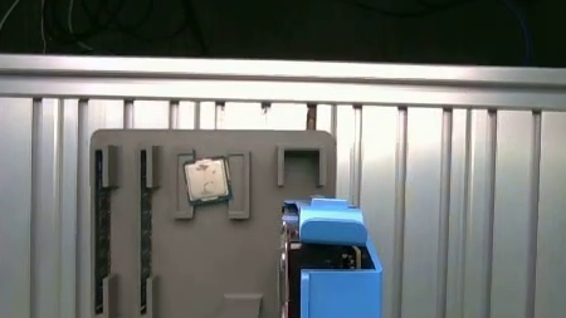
Width-wise, the small chip comes in at 3.4 cm.
The small chip appears at a camera distance of 41.2 cm.
